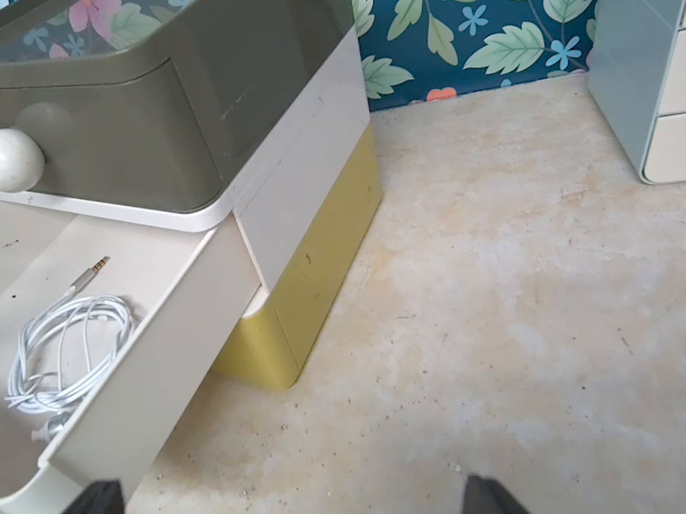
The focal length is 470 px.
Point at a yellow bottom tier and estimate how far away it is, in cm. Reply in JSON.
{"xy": [319, 266], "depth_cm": 31.6}
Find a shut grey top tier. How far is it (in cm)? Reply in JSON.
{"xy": [94, 121], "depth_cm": 19.7}
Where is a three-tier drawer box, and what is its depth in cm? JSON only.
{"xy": [283, 72], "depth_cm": 25.0}
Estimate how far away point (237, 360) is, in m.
0.287
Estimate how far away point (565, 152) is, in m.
0.394
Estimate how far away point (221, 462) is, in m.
0.282
